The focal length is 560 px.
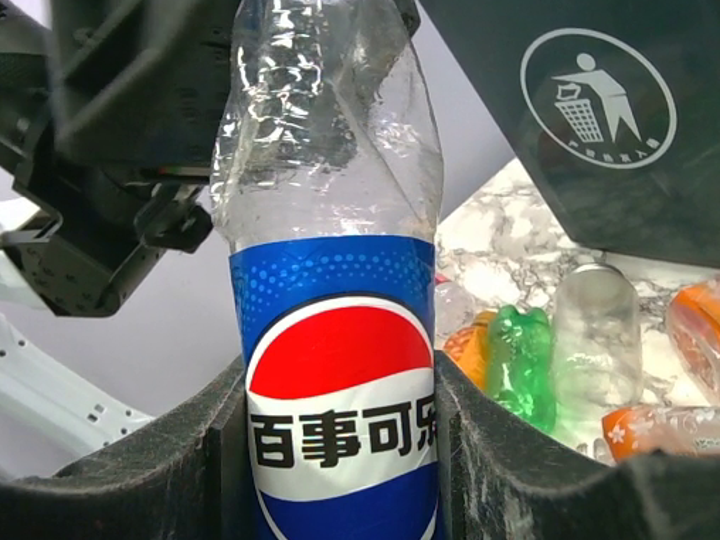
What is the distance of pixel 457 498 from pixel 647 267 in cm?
51.5

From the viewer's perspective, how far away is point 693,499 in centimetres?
3.1

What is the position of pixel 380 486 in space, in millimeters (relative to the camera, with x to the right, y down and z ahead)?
(4, 41, 103)

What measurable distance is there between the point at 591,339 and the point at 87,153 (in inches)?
17.33

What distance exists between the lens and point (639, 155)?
43.5cm

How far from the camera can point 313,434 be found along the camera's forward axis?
0.104 m

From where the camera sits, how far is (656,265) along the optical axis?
1.739 feet

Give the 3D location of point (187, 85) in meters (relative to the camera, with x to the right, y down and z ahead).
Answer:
(-0.047, -0.050, 0.155)

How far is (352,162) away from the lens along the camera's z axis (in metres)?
0.114

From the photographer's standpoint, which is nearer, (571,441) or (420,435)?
(420,435)

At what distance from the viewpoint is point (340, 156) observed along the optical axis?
0.114m

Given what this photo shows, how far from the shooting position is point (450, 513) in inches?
4.17

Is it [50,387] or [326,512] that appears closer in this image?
[326,512]

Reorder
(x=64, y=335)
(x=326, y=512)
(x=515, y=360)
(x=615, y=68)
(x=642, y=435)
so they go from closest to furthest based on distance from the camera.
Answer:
(x=326, y=512), (x=642, y=435), (x=615, y=68), (x=515, y=360), (x=64, y=335)

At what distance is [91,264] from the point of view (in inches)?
11.27

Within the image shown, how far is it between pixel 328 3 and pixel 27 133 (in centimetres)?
19.4

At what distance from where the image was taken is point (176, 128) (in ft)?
0.551

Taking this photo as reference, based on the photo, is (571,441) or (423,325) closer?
(423,325)

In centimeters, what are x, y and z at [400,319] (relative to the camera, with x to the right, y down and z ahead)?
(0.8, 1.0, 11.1)

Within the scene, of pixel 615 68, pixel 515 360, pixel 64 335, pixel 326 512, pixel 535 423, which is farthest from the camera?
pixel 64 335

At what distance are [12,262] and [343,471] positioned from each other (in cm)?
29.4

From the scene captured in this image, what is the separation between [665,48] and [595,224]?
0.750ft

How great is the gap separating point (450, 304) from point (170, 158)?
0.458m
